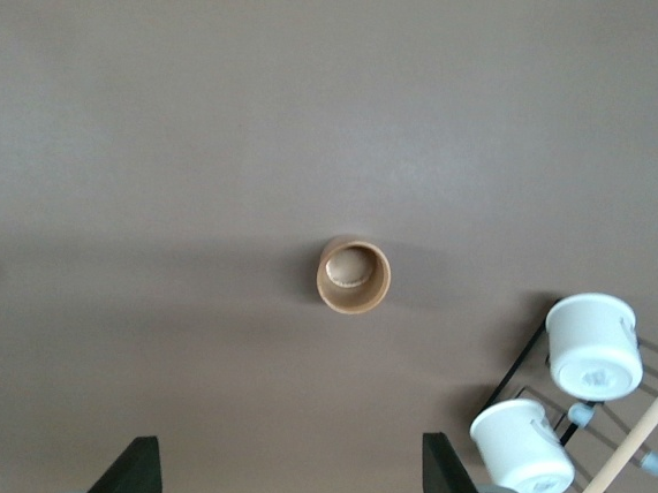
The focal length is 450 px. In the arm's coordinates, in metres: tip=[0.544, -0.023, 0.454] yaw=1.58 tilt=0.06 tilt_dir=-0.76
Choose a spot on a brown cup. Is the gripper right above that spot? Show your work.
Brown cup: pixel (355, 275)
Where the gripper would land: (324, 275)
Gap right in the picture ~ 0.040 m
Gap up in the picture ~ -0.006 m
Picture right, in the arm's axes = (cos(yaw), sin(yaw)) = (cos(1.58), sin(1.58)) = (-0.009, 1.000)
Picture up, in the arm's axes = (-sin(yaw), cos(yaw)) = (-1.000, -0.009)
Move = gap right * picture right + gap up * picture up = 0.040 * (-0.009, 1.000) + (-0.006) * (-1.000, -0.009) = (0.006, 0.040) m
New position = tip + move = (0.544, -0.023) + (0.006, 0.040) = (0.550, 0.017) m
Length of the move = sqrt(0.006**2 + 0.040**2) = 0.040 m
Lined up (within 0.02 m)? 0.040 >= 0.02, so no
